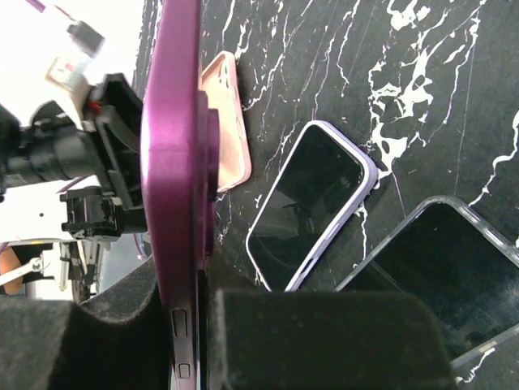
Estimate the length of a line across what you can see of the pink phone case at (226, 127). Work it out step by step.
Actual span: about 15.6 cm
Opposite edges: (216, 57), (235, 186)
Span in the image = sqrt((235 - 216)^2 + (186 - 57)^2) = 130 px
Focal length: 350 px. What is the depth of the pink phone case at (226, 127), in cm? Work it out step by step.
Distance from the camera = focal length * actual span / span in the image = 350 * 15.6 / 130 = 42.0 cm
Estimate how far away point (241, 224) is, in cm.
38.6
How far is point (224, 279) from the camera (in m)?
0.091
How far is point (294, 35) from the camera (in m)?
0.310
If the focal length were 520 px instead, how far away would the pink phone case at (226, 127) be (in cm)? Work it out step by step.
Distance from the camera = focal length * actual span / span in the image = 520 * 15.6 / 130 = 62.4 cm
